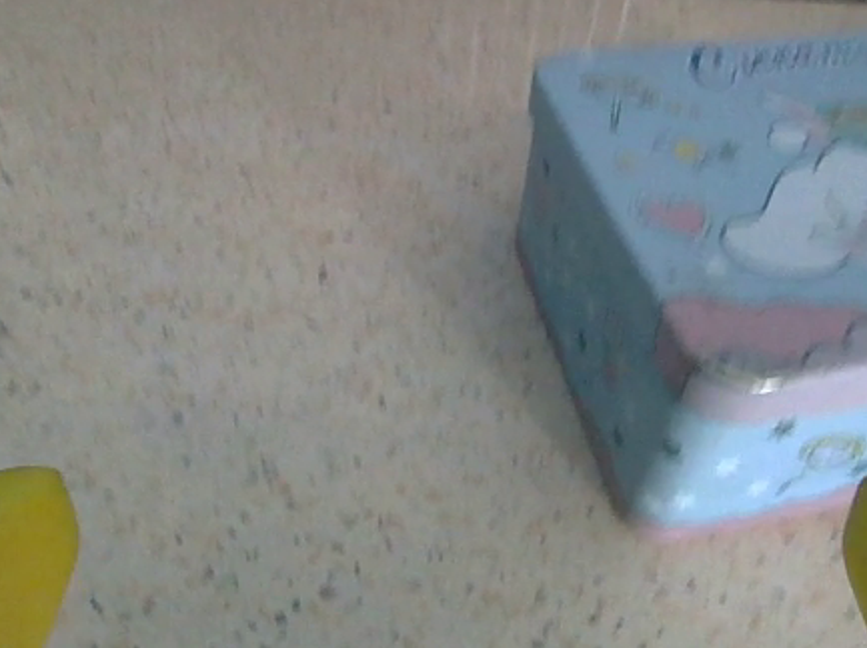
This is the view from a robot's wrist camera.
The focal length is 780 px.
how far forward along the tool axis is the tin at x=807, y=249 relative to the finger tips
96 mm

